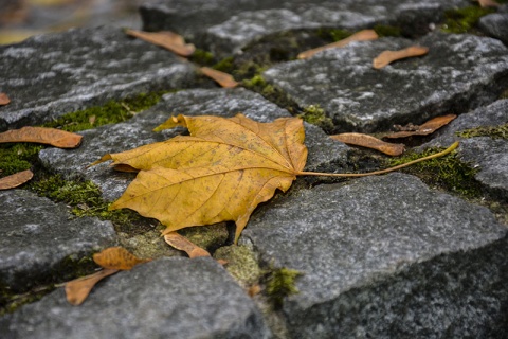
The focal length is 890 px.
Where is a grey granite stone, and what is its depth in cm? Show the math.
Pixel: (158, 117)
Endpoints: (39, 155), (346, 146)
Apparent size = sqrt((346 - 39)^2 + (155 - 146)^2) = 307 px
Actual size ≈ 18.2 cm
Distance from the camera = focal length * actual size / apparent size = 890 * 18.2 / 307 = 52.8 cm
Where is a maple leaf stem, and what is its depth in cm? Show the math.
Pixel: (383, 171)
Endpoints: (298, 175), (457, 145)
Apparent size = sqrt((457 - 298)^2 + (175 - 145)^2) = 162 px
Actual size ≈ 8.9 cm
Distance from the camera = focal length * actual size / apparent size = 890 * 8.9 / 162 = 48.9 cm
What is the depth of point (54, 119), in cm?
55.3
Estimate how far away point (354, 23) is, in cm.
64.9
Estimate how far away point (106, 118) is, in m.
0.555
